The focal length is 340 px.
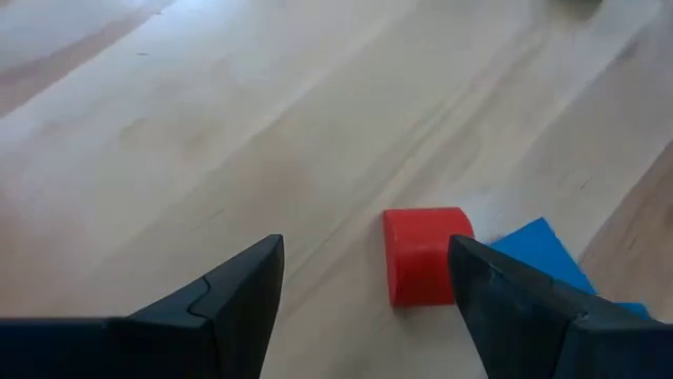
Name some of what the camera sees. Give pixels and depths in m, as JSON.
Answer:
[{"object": "red block", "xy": [425, 254], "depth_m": 0.121}]

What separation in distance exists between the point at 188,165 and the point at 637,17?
242 mm

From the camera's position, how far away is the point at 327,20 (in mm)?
175

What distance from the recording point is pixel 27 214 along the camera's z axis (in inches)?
5.63

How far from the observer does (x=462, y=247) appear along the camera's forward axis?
9.7 centimetres

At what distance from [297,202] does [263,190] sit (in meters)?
0.016

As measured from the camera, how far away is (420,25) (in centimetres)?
17.5

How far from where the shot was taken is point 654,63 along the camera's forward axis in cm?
17.2

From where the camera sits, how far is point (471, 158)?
15.5cm

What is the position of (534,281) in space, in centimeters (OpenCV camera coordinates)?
(4.3, 1.9, 7.4)

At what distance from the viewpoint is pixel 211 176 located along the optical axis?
150 mm

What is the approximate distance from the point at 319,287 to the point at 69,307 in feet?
0.323

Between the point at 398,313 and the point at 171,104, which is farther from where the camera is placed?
the point at 171,104

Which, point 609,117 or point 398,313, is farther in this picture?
point 609,117

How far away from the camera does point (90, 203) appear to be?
0.145 metres

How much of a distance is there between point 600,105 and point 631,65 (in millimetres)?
31

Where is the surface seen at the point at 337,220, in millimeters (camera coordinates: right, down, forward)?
(-1, 12, 145)

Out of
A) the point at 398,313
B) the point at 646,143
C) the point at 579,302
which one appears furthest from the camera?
the point at 646,143
